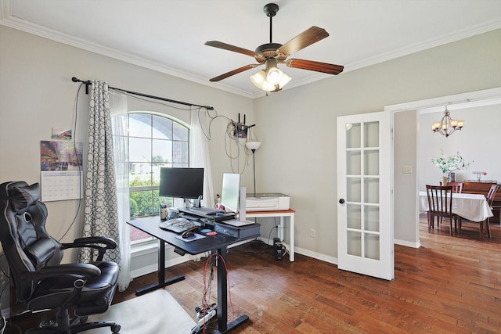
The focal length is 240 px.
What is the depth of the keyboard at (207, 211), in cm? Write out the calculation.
Endpoints: (189, 211), (224, 211)
Actual span ≈ 37.4 cm
Apparent span = 224 - 189 = 35 px
Depth = focal length × actual span / apparent span = 240 × 37.4 / 35 = 256.5 cm
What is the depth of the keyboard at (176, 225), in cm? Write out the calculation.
Endpoints: (161, 229), (196, 222)
Actual span ≈ 34.8 cm
Apparent span = √((196 - 161)² + (229 - 222)²) = 36 px
Depth = focal length × actual span / apparent span = 240 × 34.8 / 36 = 232.0 cm
